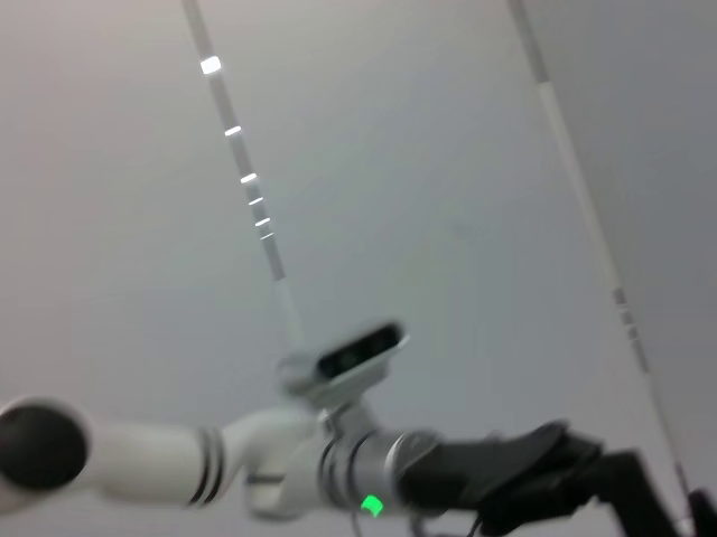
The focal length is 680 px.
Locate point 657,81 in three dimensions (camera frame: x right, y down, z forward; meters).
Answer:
(0.317, -0.207, 0.747)

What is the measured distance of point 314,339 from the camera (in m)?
0.80

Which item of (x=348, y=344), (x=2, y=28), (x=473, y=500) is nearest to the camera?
(x=473, y=500)

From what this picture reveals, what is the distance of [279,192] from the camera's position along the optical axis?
0.81m

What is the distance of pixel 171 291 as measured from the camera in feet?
2.58

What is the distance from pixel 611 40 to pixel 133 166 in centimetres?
56.3

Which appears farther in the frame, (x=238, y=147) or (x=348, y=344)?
(x=238, y=147)

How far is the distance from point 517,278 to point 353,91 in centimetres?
30.2

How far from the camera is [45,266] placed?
0.77 metres

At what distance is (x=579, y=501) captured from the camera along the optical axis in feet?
1.19

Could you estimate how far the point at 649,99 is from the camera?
0.76 m

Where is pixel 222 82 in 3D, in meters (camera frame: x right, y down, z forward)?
(-0.170, -0.223, 0.807)

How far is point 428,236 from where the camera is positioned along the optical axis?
0.82 m

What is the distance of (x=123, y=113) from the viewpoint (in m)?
0.79

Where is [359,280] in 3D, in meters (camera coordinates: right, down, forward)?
(-0.009, 0.012, 0.813)

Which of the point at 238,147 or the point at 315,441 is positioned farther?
the point at 238,147

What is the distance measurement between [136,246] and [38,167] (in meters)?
0.14

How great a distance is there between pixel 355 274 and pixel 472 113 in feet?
0.80

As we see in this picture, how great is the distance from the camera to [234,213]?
0.80 m

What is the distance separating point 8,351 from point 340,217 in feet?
1.32

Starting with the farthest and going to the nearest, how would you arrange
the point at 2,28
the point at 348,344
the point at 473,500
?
the point at 2,28
the point at 348,344
the point at 473,500

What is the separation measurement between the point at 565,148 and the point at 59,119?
59.9 centimetres
